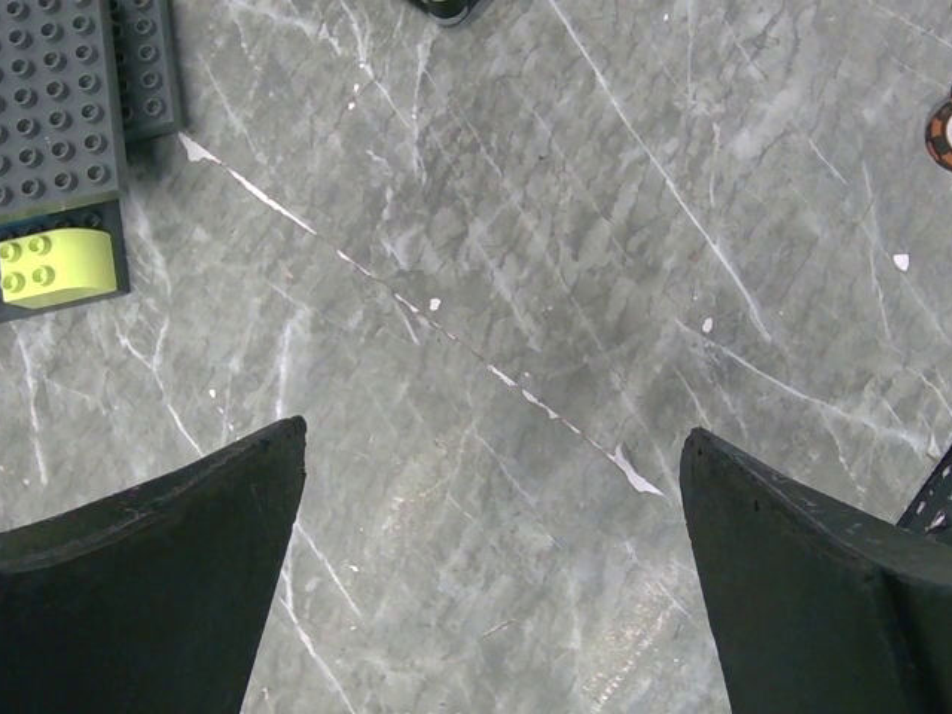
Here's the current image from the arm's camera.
distance, fingertips to the yellow-green brick seen at <57, 264>: 29.3 cm
